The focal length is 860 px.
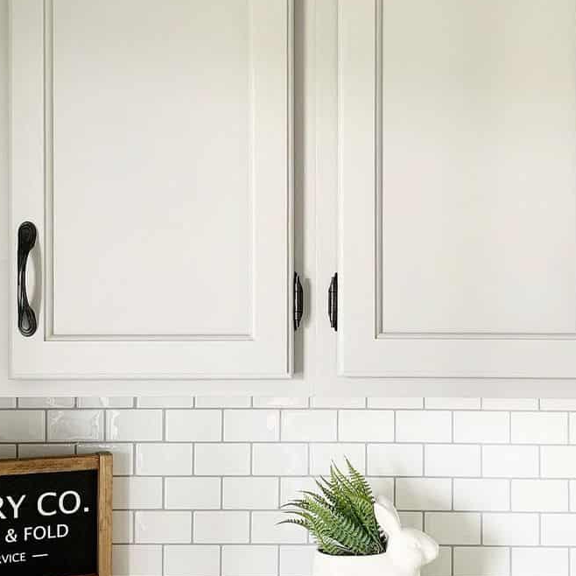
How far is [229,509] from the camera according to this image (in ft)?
5.14

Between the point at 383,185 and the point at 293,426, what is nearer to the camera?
the point at 383,185

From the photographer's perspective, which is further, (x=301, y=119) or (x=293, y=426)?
(x=293, y=426)

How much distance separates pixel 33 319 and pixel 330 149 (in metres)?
0.50

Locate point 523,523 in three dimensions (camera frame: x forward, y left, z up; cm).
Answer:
(152, -43, -43)

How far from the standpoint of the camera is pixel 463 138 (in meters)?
1.24

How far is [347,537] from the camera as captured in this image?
4.37 feet

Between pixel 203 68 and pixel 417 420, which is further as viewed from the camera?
pixel 417 420

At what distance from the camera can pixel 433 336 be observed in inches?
48.9

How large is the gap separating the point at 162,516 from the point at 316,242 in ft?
2.08

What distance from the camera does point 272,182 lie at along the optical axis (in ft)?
4.15

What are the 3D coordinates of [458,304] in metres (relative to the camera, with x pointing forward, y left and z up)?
(1.24, -0.25, -0.02)

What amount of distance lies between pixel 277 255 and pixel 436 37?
39cm

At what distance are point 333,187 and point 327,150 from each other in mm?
56

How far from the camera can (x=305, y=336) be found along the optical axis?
4.21ft

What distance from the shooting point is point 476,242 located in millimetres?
1242

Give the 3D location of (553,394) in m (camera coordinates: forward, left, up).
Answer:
(1.25, -0.39, -0.16)

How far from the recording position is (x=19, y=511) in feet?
4.80

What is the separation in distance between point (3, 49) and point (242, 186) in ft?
1.33

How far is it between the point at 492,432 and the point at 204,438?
1.73 feet

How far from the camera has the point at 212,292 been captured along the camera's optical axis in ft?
4.19
